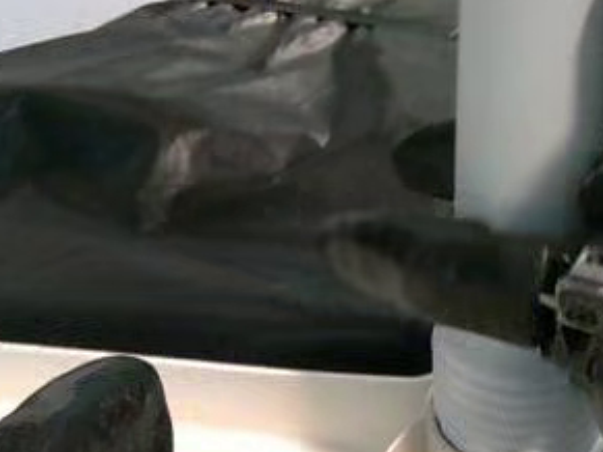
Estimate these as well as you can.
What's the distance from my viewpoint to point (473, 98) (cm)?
19.6 centimeters
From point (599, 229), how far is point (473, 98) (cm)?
4.2 centimeters
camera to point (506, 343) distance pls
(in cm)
19.2 centimeters
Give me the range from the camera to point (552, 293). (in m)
0.175 meters
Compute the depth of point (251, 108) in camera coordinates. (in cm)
41.3 centimeters
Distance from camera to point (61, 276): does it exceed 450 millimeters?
no
